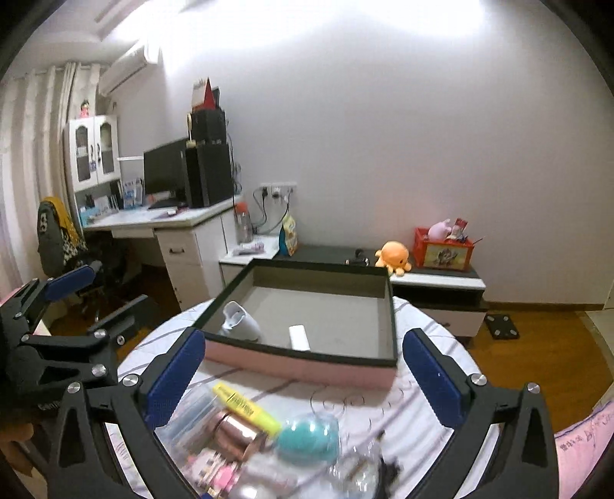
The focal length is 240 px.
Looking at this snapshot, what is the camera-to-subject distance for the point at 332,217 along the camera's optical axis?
1417mm

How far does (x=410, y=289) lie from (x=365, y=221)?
0.500m

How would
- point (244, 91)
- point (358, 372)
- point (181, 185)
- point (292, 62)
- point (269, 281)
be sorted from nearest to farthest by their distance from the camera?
point (358, 372)
point (269, 281)
point (292, 62)
point (244, 91)
point (181, 185)

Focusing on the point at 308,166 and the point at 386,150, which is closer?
the point at 386,150

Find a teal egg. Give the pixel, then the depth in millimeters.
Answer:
(309, 441), 187 millimeters

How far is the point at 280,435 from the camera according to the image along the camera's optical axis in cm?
20.0

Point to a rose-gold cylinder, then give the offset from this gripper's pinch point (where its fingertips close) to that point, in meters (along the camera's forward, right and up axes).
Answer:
(238, 434), offset (0.054, -0.064, -0.132)

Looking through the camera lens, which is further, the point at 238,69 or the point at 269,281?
the point at 238,69

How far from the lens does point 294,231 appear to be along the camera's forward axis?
1.425m

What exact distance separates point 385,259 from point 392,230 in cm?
29.8

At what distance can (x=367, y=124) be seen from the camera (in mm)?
1118

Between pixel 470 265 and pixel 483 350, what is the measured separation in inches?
20.80

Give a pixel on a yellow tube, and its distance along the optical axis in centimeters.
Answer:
(248, 409), 23.4 centimeters

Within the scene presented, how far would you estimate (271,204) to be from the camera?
4.823 ft

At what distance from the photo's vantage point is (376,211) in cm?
132.8

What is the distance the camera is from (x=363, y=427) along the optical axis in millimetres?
216

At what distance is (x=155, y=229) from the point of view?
1143mm

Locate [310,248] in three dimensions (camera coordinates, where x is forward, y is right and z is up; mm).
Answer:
(1477, 49, 95)

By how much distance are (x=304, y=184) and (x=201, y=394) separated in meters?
1.314

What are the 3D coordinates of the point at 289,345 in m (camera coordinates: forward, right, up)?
(0.342, -0.019, -0.123)
